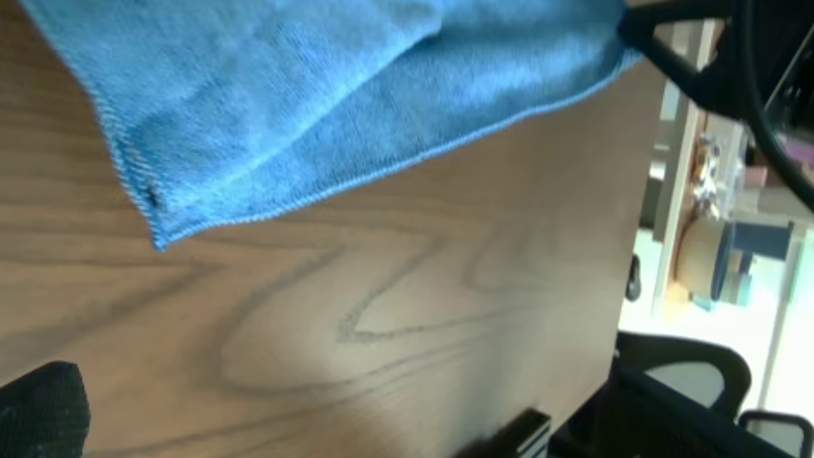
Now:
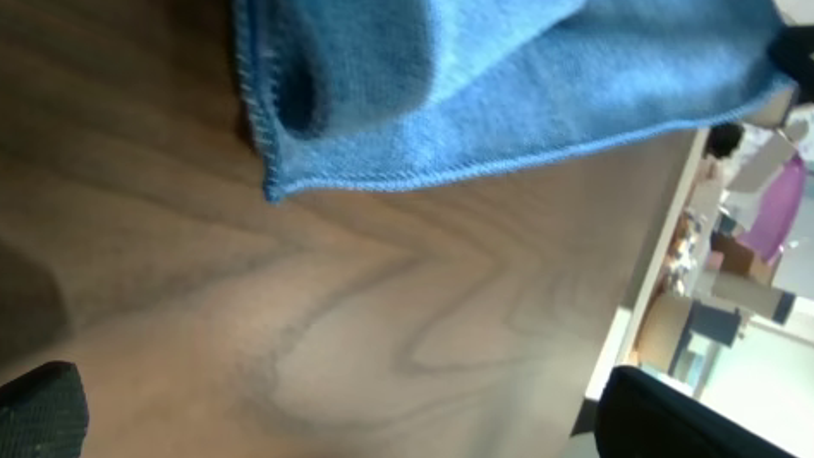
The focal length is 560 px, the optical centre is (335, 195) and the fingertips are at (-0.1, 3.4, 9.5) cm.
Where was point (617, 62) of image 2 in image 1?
[471, 70]
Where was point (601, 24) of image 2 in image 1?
[460, 37]
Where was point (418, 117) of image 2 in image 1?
[270, 165]
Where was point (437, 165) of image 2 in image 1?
[295, 194]
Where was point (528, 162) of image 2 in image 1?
[381, 173]
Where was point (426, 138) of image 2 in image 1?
[282, 178]
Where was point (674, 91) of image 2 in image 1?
[532, 82]
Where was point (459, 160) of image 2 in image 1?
[315, 186]
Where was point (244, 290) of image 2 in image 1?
[175, 304]
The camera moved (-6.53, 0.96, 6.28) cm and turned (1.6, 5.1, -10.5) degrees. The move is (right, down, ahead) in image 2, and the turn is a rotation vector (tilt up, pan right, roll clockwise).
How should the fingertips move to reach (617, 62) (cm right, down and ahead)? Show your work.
Match in image 1: (471, 70)
Lens distortion: small
Without the rotation = (471, 70) rotated by (-1.6, -5.1, 10.5) degrees = (437, 110)
Shift in x = 437 - 617 = -180 px
Pixels from centre = 437 - 335 = 102 px
Depth = (focal length * move right - pixels from centre * move ahead) / shift = (560 * (-6.53) - 102 * 6.28) / (-180) = (-3656.8 - 640.56) / (-180) = -4297.36 / (-180) = 23.9 cm
Right of the camera = (x - centre x) * depth / focal length = (617 - 335) * 23.9 / 560 = 12.0 cm
Down from the camera = (y - centre y) * depth / focal length = (62 - 195) * 23.9 / 560 = -5.7 cm
Offset = (right, down, depth) - fingertips = (12.0, -5.7, 23.9) - (-0.1, 3.4, 9.5) = (12.1, -9.1, 14.4) cm
Would closing now pinch that exact spot? no
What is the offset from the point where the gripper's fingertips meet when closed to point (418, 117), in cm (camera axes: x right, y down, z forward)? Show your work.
Match in image 1: (270, 165)
Lens distortion: small
Without the rotation = (270, 165) rotated by (-1.6, -5.1, 10.5) degrees = (224, 164)
Shift in x = 224 - 418 = -194 px
Pixels from centre = 224 - 335 = -111 px
Depth = (focal length * move right - pixels from centre * move ahead) / shift = (560 * (-6.53) - (-111) * 6.28) / (-194) = (-3656.8 - (-697.08)) / (-194) = -2959.72 / (-194) = 15.3 cm
Right of the camera = (x - centre x) * depth / focal length = (418 - 335) * 15.3 / 560 = 2.3 cm
Down from the camera = (y - centre y) * depth / focal length = (117 - 195) * 15.3 / 560 = -2.1 cm
Offset = (right, down, depth) - fingertips = (2.3, -2.1, 15.3) - (-0.1, 3.4, 9.5) = (2.4, -5.5, 5.8) cm
Would closing now pinch that exact spot? no
